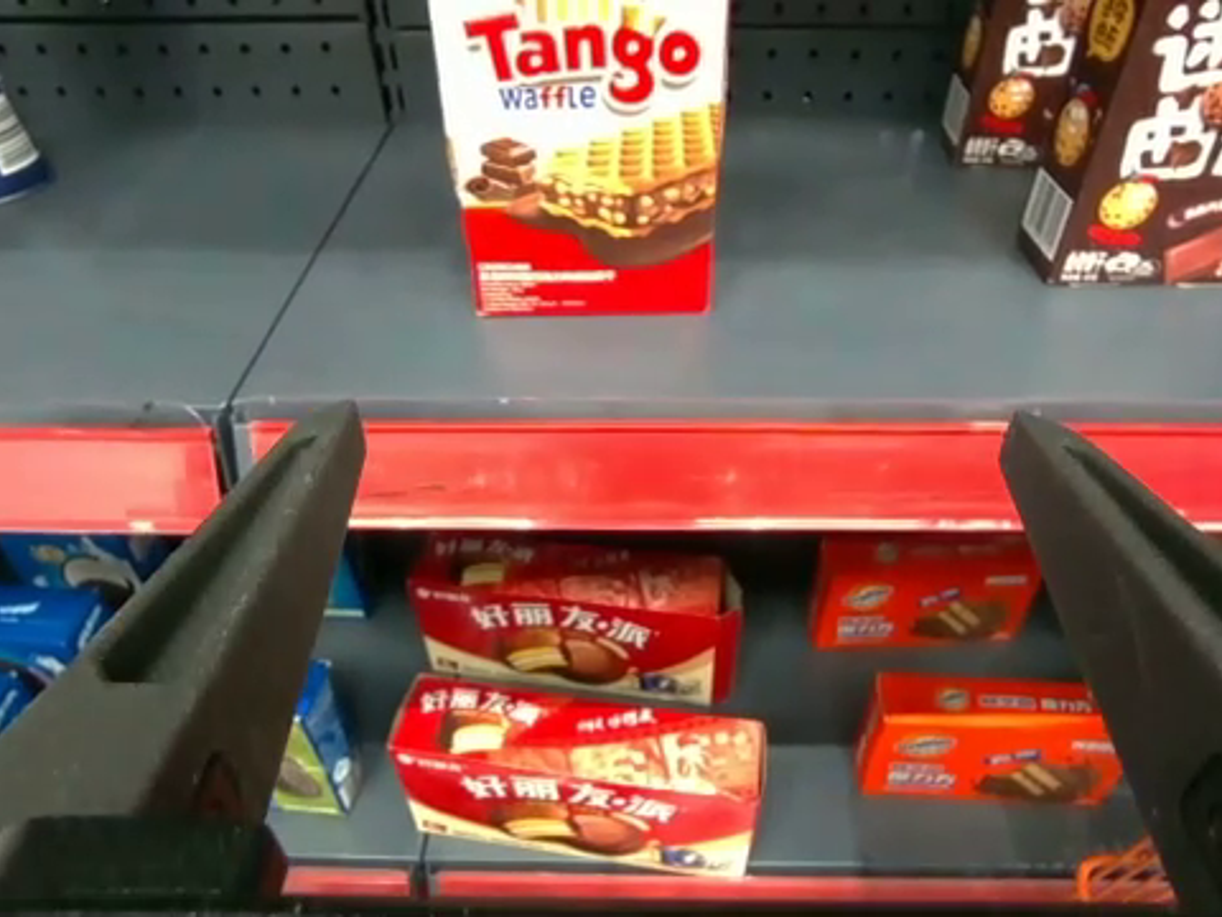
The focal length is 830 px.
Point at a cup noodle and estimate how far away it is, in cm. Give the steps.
Position in the image: (609, 620)
Edges: (413, 602), (738, 632)
Size in pixels = √((738 - 413)² + (632 - 602)²) = 326 px
Physical size ≈ 24.5 cm
Depth = focal length × physical size / size in pixels = 830 × 24.5 / 326 = 62.4 cm
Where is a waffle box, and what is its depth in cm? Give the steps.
Position in the image: (609, 780)
Edges: (391, 750), (759, 802)
Size in pixels = √((759 - 391)² + (802 - 750)²) = 372 px
Physical size ≈ 23.1 cm
Depth = focal length × physical size / size in pixels = 830 × 23.1 / 372 = 51.5 cm
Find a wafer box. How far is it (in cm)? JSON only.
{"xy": [994, 739], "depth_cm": 54.7}
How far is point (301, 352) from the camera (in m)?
0.329
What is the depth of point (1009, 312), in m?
0.340
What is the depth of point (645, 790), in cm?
50.3
